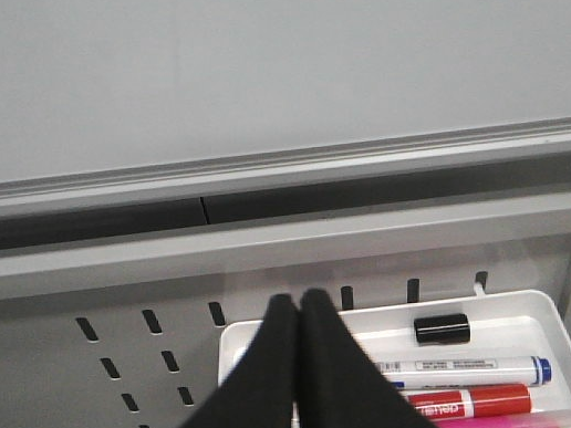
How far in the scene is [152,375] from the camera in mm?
426

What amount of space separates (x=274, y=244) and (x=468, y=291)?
14.8 cm

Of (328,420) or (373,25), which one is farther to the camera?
(373,25)

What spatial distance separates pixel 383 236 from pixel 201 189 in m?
0.11

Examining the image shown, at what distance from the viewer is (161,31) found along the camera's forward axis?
0.27m

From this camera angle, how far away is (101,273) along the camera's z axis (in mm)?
334

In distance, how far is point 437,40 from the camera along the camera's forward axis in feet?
0.90

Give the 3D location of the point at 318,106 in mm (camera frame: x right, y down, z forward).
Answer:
(18, -60, 301)

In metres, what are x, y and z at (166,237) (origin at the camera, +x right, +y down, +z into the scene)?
(-0.073, 0.014, 0.339)

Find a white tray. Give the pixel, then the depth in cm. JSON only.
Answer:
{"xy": [549, 321], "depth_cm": 36.9}

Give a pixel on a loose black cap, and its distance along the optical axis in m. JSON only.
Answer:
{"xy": [440, 327], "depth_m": 0.368}

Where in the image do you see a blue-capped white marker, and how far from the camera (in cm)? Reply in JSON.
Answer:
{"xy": [477, 371], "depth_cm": 35.0}

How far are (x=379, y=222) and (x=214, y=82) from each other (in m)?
0.13

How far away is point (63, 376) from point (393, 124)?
11.97 inches

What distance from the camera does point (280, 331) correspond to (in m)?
0.10

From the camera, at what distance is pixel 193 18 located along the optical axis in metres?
0.26

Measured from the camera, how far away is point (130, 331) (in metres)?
0.39

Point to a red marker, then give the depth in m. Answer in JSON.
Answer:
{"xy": [471, 404], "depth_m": 0.334}

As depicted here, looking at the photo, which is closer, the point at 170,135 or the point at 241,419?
the point at 241,419

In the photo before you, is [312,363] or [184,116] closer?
[312,363]

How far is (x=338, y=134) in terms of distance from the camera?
0.32 metres
